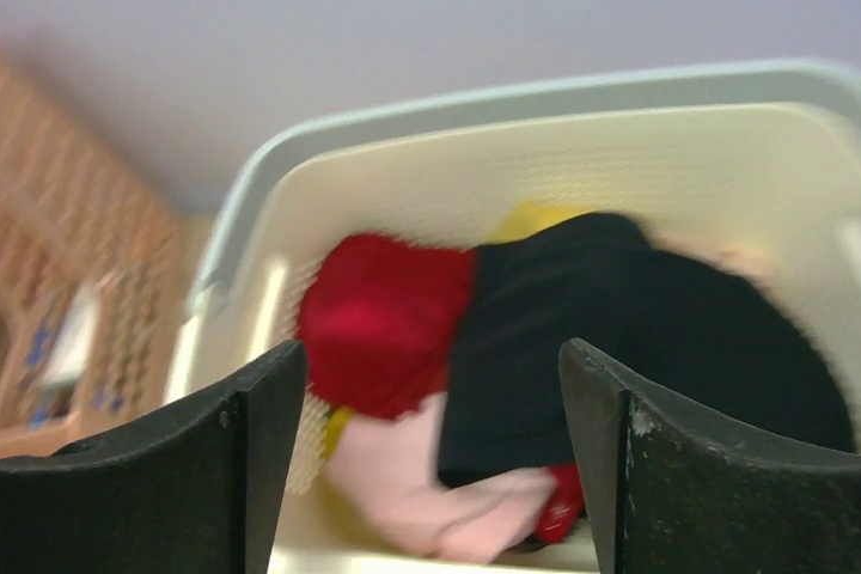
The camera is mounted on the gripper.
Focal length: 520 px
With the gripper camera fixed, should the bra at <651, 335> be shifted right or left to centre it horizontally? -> left
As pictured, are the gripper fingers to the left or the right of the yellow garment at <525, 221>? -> left
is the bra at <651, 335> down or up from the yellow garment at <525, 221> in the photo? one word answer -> down
